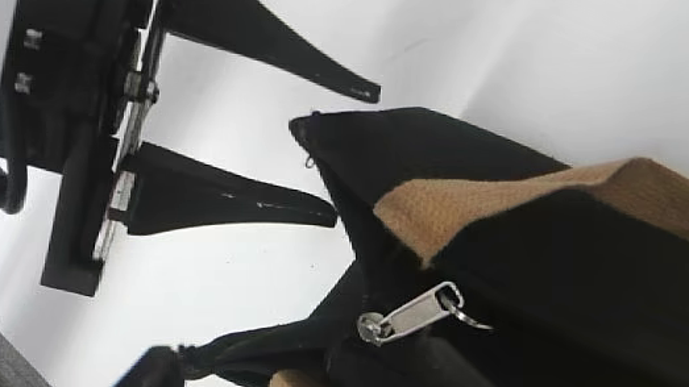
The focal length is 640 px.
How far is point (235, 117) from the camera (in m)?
0.44
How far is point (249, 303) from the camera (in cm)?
43.6
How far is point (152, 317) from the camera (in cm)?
47.7
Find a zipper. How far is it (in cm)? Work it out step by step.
Pixel: (440, 303)
Endpoints: (357, 322), (463, 307)
Size in pixels = √((463 − 357)² + (322 − 307)²) = 107 px
True size ≈ 3.1 cm
Depth = focal length × true size ÷ size in pixels = 640 × 3.1 ÷ 107 = 18.5 cm
